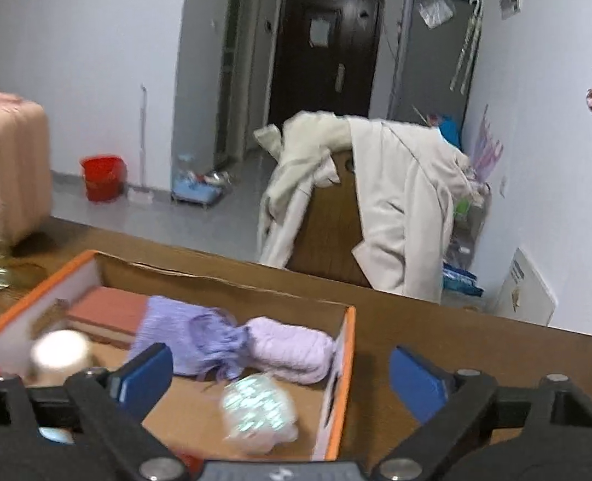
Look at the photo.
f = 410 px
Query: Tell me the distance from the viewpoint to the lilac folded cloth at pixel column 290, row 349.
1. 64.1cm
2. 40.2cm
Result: 2
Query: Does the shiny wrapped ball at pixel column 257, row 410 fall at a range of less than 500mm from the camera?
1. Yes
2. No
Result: 1
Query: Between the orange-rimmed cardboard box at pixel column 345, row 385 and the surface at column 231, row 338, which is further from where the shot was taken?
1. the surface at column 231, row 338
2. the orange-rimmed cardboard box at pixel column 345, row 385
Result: 1
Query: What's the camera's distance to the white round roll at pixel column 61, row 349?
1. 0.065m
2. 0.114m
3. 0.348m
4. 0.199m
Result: 3
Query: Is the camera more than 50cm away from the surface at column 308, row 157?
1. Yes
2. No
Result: 1
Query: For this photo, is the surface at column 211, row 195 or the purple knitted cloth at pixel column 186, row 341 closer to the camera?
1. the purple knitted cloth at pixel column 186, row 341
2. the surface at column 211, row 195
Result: 1
